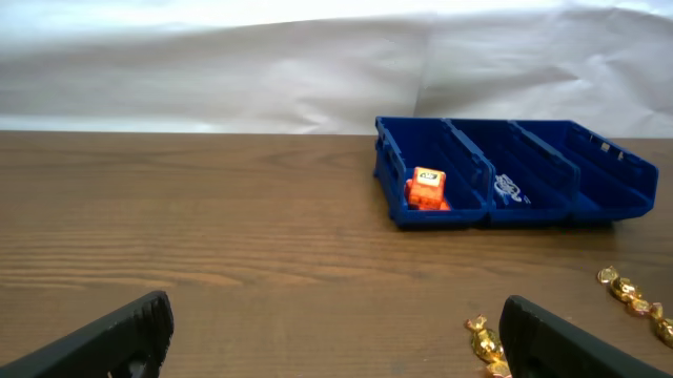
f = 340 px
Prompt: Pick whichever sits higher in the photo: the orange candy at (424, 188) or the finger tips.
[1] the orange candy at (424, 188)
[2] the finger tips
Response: [1] the orange candy at (424, 188)

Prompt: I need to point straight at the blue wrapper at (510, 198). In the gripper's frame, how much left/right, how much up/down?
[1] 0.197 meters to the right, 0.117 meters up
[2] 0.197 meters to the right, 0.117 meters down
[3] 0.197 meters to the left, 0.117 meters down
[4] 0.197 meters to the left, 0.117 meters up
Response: [2] 0.197 meters to the right, 0.117 meters down

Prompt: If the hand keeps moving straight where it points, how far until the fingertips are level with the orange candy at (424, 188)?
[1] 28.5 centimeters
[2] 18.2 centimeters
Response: [1] 28.5 centimeters

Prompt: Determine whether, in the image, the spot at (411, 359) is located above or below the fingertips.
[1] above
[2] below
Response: [2] below

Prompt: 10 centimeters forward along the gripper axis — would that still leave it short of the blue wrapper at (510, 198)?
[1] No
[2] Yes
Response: [2] Yes

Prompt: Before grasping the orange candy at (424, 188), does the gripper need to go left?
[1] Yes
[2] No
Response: [2] No

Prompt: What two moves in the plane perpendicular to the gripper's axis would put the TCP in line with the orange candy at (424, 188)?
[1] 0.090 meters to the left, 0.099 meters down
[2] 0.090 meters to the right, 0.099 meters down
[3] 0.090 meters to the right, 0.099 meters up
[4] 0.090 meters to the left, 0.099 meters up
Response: [2] 0.090 meters to the right, 0.099 meters down

